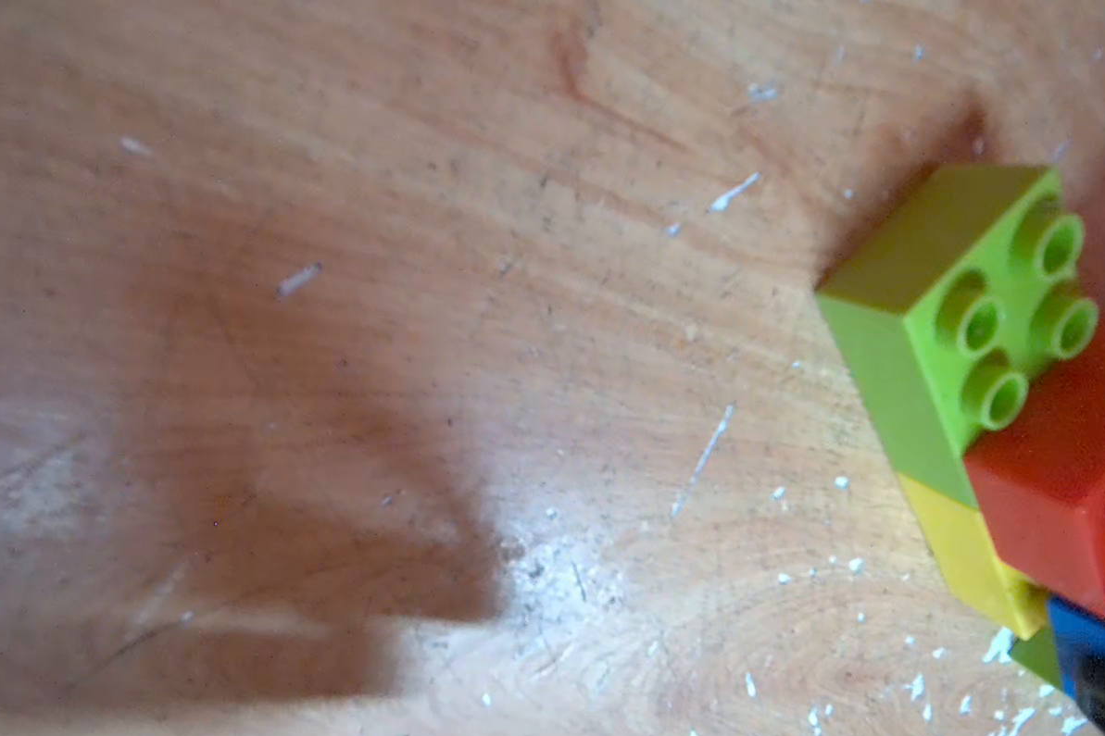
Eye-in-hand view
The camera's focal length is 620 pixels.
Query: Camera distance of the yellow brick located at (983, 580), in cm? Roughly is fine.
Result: 14 cm from the camera.
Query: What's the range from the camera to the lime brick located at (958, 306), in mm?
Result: About 98 mm.
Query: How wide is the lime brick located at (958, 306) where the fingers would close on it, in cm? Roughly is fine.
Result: Best guess: 4 cm.
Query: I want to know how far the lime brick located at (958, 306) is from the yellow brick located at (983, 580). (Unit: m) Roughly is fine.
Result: ~0.07 m
